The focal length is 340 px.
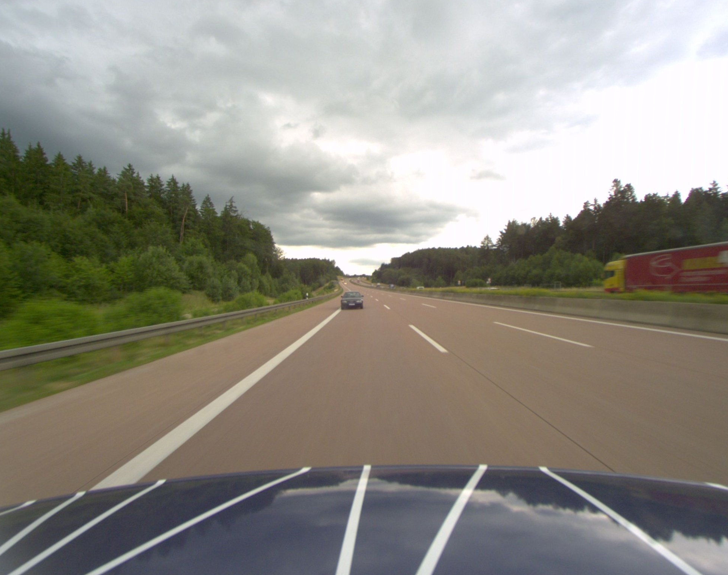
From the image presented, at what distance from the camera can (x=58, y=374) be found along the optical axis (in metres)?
7.78

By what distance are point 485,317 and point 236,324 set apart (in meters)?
12.1

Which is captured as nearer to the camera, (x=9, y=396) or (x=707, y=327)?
(x=9, y=396)

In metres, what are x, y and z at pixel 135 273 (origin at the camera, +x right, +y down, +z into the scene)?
(-32.69, -1.94, 49.54)

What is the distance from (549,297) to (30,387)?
68.7ft

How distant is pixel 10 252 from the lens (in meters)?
34.1

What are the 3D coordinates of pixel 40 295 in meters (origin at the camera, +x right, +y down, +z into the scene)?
(-32.14, 0.87, 34.47)

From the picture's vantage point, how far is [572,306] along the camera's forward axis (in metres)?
16.6

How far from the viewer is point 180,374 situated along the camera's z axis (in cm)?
712

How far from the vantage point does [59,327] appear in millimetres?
9245

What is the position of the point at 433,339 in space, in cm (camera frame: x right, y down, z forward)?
(218, 163, 1055)

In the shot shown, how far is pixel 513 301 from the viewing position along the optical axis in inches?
919

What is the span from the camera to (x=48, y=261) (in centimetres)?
4116

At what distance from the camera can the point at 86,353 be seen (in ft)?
22.2

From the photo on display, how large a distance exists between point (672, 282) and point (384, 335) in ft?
79.5

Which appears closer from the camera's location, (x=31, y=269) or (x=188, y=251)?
(x=31, y=269)

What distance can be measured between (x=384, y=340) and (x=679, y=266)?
2478 cm

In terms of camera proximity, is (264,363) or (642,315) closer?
(264,363)

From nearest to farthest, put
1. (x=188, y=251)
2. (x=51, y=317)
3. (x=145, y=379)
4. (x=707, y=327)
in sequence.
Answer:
(x=145, y=379) < (x=51, y=317) < (x=707, y=327) < (x=188, y=251)

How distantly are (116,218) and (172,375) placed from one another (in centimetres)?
7082

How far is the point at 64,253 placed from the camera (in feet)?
151

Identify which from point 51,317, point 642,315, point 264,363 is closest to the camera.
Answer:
point 264,363

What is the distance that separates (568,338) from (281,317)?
15142mm
